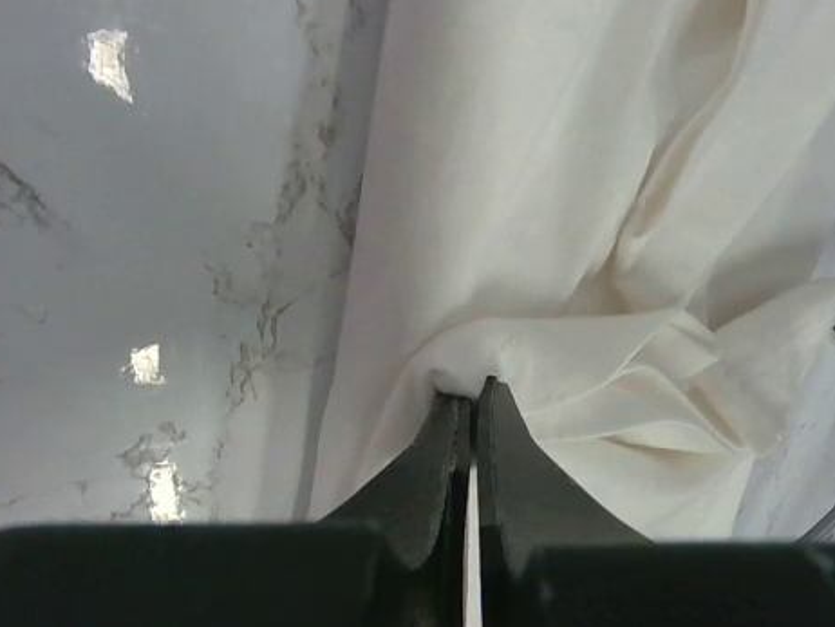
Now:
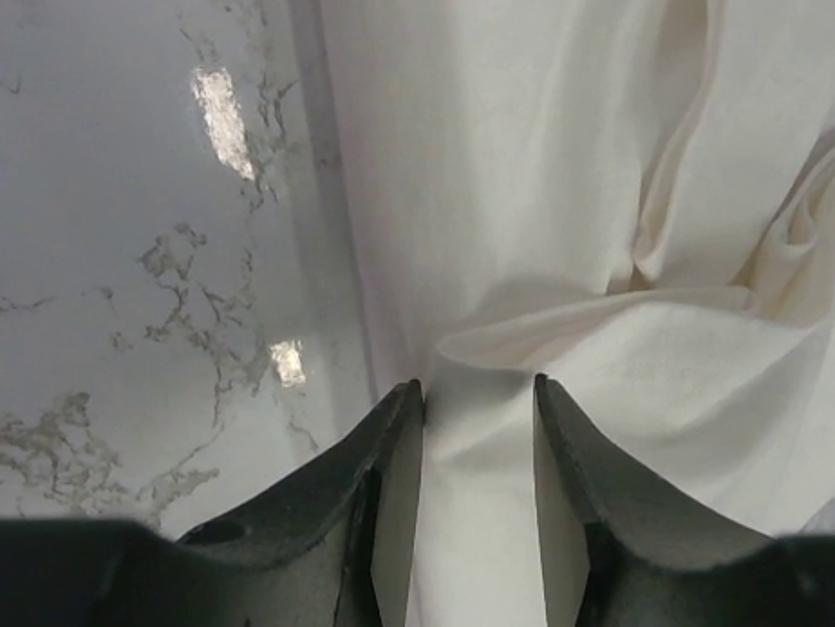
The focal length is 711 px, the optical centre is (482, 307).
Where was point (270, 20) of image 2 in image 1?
[284, 253]
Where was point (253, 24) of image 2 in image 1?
[269, 257]
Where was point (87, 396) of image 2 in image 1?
hidden
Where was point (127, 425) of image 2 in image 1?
hidden
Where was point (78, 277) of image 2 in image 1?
[58, 475]
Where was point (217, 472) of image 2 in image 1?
out of view
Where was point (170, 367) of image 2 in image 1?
hidden
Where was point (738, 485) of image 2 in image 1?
hidden
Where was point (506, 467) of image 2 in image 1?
hidden
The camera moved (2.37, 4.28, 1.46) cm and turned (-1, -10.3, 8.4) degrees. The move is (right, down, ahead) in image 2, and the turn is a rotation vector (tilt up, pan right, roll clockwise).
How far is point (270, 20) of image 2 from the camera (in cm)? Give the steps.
Match in image 1: (284, 253)
Lens distortion: small
Without the rotation = (284, 253) rotated by (1, 10.3, -8.4) degrees = (410, 262)
Parallax in y = 262 − 20 = 242 px
Pixels from centre = 262 − 307 = -45 px
Depth = (focal length × move down − pixels from centre × move ahead) / parallax = (711 × 4.28 − (-45) × 1.46) / 242 = (3043.08 − (-65.7)) / 242 = 3108.78 / 242 = 12.8 cm
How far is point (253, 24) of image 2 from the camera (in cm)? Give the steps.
Match in image 1: (269, 257)
Lens distortion: small
Without the rotation = (269, 257) rotated by (1, 10.3, -8.4) degrees = (396, 268)
Parallax in y = 268 − 24 = 244 px
Pixels from centre = 268 − 307 = -39 px
Depth = (focal length × move down − pixels from centre × move ahead) / parallax = (711 × 4.28 − (-39) × 1.46) / 244 = (3043.08 − (-56.94)) / 244 = 3100.02 / 244 = 12.7 cm
